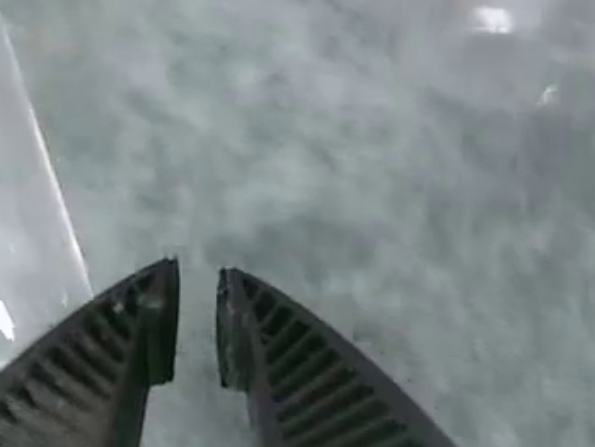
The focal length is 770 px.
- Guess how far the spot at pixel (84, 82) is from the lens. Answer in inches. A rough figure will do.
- 5 in
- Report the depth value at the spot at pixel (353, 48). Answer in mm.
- 144 mm
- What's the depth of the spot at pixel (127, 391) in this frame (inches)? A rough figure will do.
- 4 in
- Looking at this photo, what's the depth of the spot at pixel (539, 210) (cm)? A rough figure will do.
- 15 cm
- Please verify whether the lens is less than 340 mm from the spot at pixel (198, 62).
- yes
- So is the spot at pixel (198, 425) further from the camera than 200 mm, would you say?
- no
